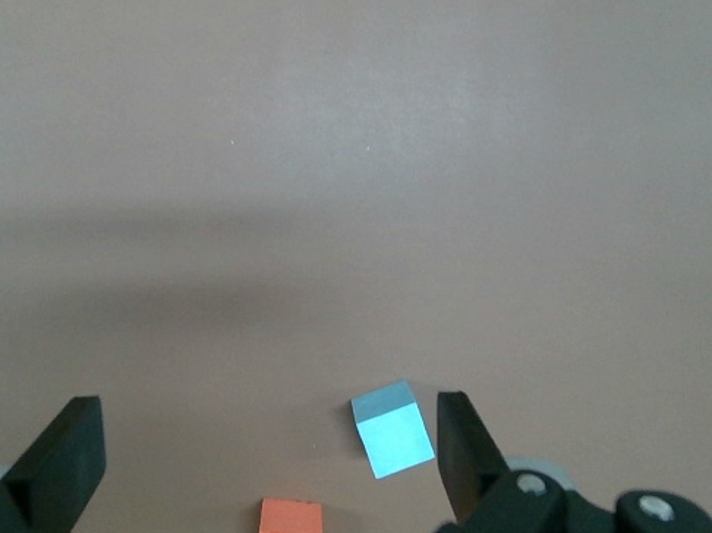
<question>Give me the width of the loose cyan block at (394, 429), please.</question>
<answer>About 2.5 in, judging by the image.</answer>
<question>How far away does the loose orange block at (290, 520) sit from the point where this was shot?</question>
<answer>22.3 in.</answer>
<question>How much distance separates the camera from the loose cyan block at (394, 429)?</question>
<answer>I'd say 21.1 in.</answer>
